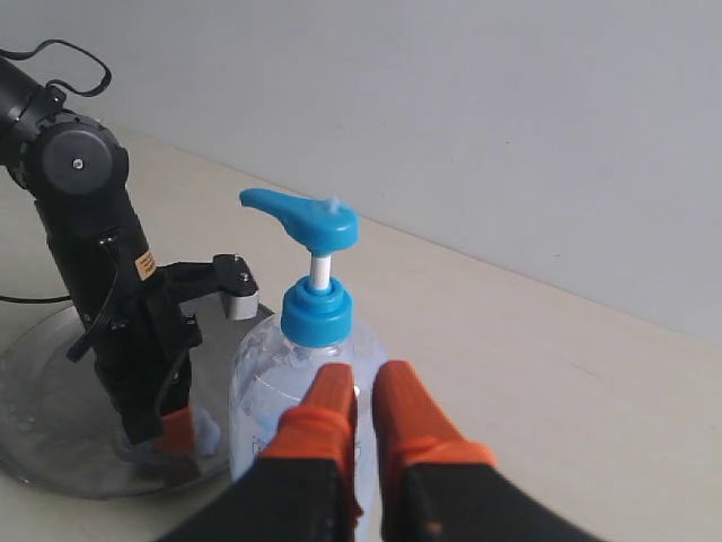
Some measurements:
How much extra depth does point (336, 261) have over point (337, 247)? 46.6 centimeters
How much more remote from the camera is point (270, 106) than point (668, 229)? 21.7 centimeters
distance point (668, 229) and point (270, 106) 54.9 centimeters
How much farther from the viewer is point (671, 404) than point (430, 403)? 45.4 centimeters
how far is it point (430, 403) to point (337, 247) 15.4 centimeters
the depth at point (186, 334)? 38.8 centimeters
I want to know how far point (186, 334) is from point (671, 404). 46.4 centimeters
